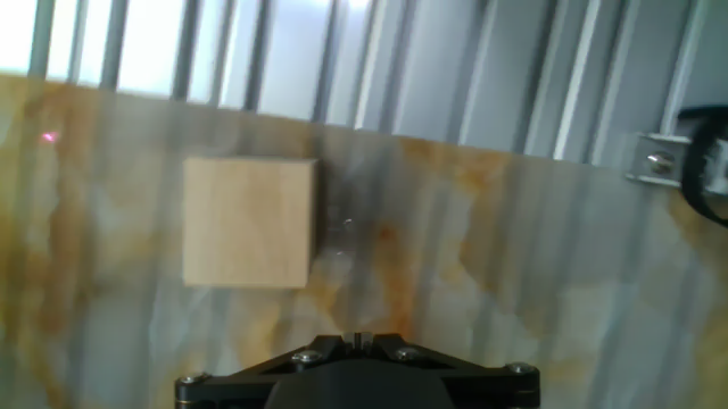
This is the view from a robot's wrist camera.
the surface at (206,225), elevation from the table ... 2.6 in
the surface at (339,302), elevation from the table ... 0.0 in
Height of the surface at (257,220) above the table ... 2.6 in
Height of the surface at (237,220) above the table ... 2.6 in
